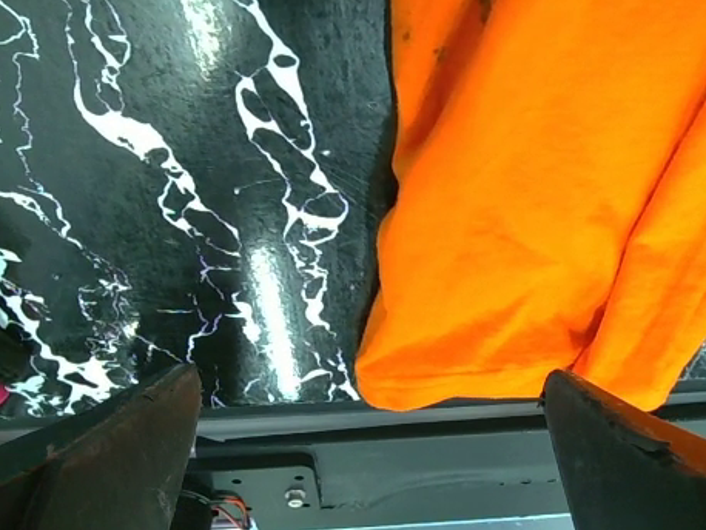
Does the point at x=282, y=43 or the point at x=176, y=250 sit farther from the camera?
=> The point at x=176, y=250.
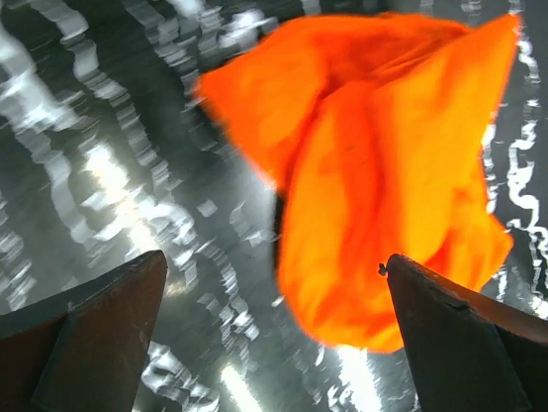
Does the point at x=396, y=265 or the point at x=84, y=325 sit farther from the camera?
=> The point at x=396, y=265.
